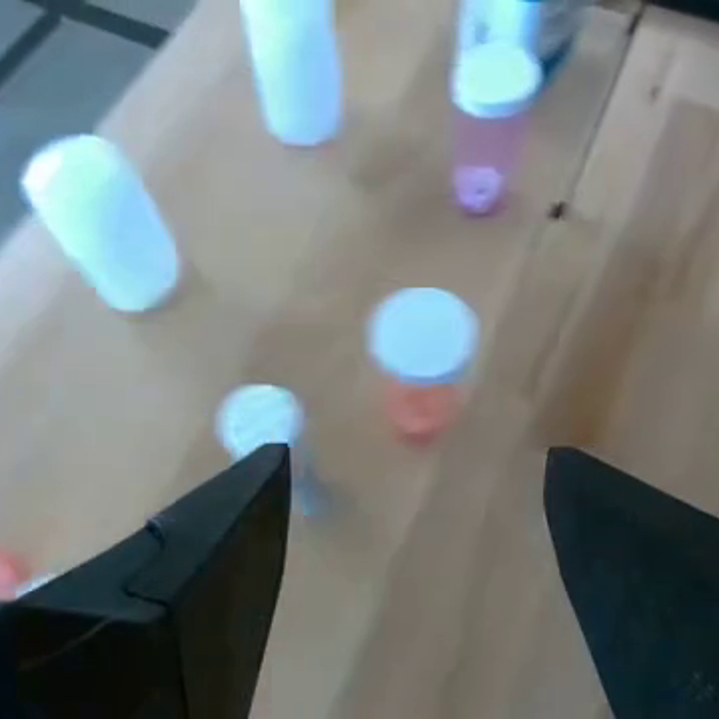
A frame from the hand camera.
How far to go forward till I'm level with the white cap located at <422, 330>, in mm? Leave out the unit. 65
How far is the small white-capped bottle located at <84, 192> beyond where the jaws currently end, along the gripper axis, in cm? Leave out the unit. 10.3
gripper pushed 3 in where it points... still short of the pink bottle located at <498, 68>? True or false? True.
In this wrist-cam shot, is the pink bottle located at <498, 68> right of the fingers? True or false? True.
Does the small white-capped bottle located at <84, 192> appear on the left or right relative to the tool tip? left
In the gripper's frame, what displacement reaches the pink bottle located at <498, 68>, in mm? right 30, up 74, forward 128
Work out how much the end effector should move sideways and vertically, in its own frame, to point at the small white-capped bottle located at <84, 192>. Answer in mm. left 97, up 38
